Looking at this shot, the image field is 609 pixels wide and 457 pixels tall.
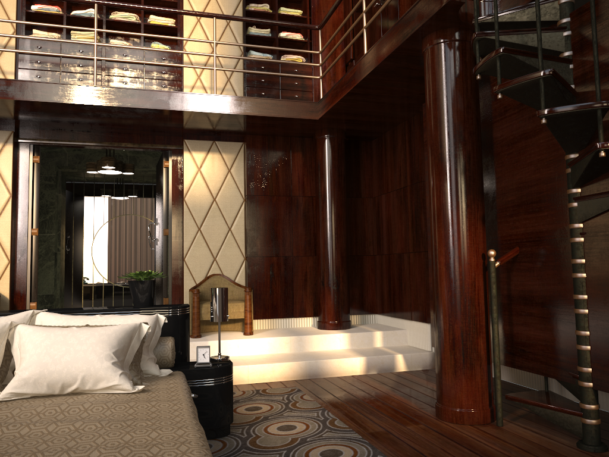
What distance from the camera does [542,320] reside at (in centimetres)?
273

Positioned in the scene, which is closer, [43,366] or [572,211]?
[43,366]

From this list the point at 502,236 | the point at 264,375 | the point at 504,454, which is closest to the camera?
the point at 504,454

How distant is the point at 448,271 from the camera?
115 inches

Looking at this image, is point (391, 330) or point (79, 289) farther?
point (79, 289)

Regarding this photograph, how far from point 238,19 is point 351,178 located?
1.91 metres

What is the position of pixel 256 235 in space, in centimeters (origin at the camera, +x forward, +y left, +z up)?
(520, 48, -7)

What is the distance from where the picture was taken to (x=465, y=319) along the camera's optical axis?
9.45ft

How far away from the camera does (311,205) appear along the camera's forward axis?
17.7ft

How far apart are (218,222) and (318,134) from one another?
51.5 inches

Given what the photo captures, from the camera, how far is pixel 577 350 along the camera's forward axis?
2.48m

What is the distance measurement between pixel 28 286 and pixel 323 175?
2906 mm

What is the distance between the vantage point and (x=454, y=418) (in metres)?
2.86

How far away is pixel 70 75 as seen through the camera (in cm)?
498

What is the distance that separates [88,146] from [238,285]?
1.96m

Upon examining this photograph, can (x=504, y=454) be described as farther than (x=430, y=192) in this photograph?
No

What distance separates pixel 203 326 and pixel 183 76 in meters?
2.46

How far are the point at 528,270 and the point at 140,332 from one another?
200cm

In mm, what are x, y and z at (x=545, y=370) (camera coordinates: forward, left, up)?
(2707, -1238, -728)

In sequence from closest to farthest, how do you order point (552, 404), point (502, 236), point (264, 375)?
point (552, 404)
point (502, 236)
point (264, 375)

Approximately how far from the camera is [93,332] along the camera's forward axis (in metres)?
2.14

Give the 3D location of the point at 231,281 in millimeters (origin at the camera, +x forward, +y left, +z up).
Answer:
(5059, 704, -511)

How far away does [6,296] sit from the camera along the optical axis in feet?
15.2
